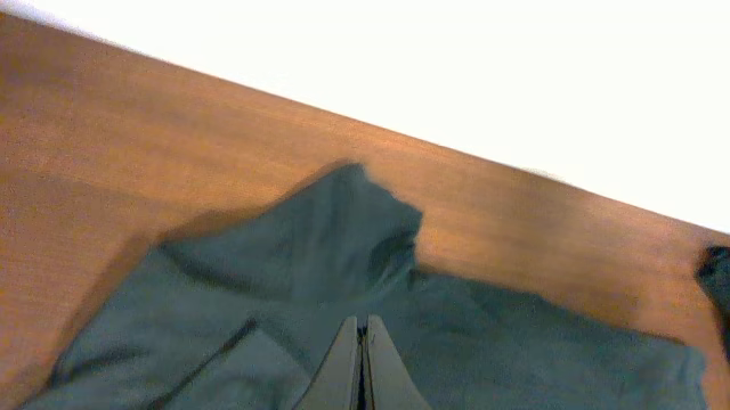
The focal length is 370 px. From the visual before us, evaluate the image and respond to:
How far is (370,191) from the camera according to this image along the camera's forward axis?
0.398 m

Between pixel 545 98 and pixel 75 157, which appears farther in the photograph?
pixel 545 98

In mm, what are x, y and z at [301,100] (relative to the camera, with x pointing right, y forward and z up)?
(-73, 420, 119)

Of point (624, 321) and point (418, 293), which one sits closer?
point (418, 293)

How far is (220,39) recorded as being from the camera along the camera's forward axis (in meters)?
0.357

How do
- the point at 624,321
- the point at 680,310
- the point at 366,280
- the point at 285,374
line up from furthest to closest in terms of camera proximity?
the point at 680,310 → the point at 624,321 → the point at 366,280 → the point at 285,374

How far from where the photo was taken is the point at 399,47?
0.355 meters

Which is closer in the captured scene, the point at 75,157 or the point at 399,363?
the point at 399,363

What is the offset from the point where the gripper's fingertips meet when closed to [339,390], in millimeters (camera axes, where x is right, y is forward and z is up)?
(-3, -35, 3)

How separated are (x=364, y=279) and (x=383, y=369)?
301mm

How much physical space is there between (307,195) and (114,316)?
0.609 ft

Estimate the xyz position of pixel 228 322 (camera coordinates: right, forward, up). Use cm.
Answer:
(-11.3, 30.5, -9.7)

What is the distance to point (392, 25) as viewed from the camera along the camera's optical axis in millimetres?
336

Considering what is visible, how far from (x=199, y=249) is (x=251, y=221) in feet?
0.167

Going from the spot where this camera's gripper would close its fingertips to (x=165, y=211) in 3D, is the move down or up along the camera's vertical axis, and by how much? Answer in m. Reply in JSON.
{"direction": "up", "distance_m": 0.028}

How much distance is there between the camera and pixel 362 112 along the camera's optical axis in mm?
432

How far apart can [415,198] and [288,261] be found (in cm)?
16.3

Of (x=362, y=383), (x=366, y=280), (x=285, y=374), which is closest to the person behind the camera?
(x=362, y=383)

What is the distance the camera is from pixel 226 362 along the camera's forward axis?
0.960ft

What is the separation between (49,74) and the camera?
330 mm

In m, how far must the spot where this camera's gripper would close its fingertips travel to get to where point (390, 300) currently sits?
0.279

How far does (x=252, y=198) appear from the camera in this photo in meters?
0.354

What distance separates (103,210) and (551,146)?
0.492m

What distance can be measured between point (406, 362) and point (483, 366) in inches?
3.38

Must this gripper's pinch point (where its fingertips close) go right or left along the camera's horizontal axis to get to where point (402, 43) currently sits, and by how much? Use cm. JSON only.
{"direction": "right", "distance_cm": 3.5}

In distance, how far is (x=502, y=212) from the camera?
46.2cm

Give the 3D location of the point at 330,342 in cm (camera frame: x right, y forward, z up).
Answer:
(-3.2, 33.0, -12.2)
